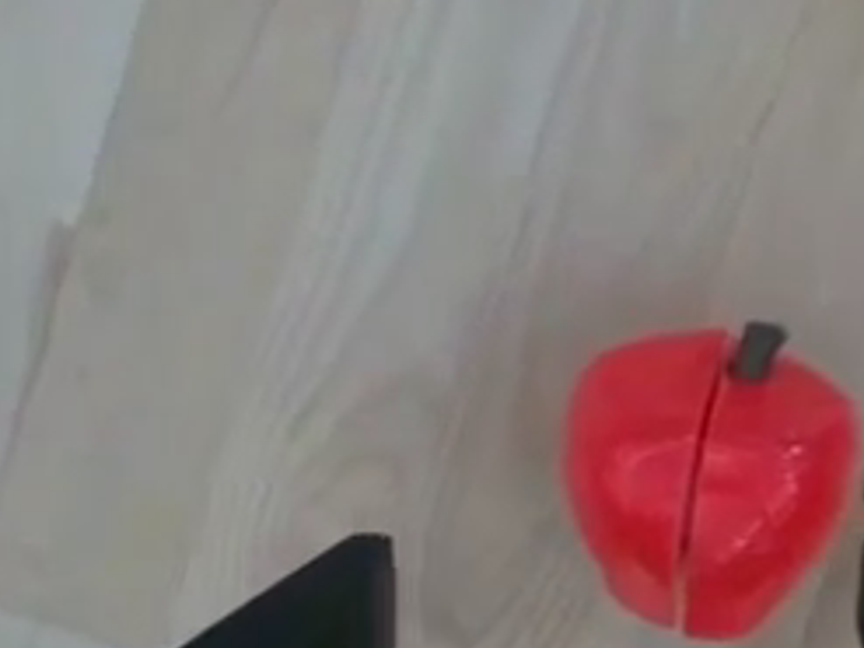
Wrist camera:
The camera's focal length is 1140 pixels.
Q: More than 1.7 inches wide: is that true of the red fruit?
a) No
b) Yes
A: b
